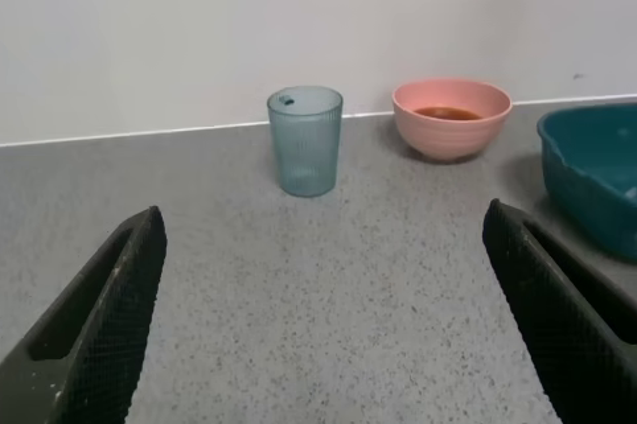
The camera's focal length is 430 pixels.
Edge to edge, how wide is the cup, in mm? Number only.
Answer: 74
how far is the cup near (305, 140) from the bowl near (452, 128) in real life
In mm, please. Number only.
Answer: 178
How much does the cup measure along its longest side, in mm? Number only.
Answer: 131
